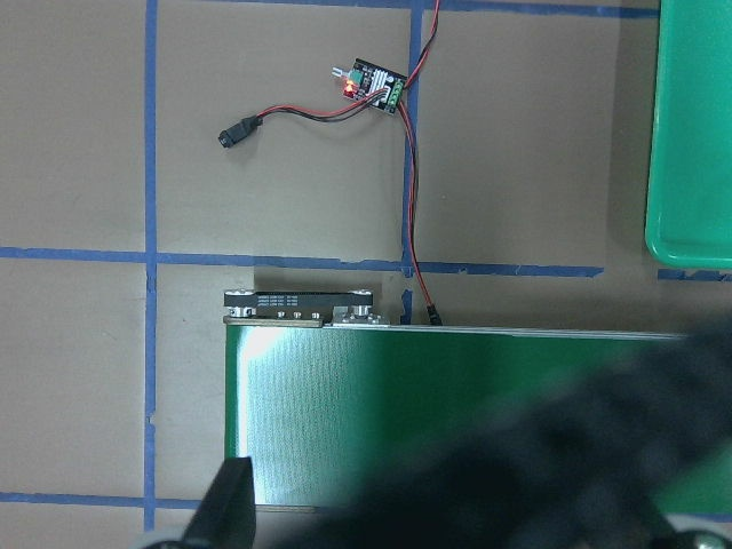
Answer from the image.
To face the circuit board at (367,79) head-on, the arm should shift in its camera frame up.
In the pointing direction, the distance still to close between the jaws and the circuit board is 34.3 cm.
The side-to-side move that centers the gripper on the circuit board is 1.6 cm left.
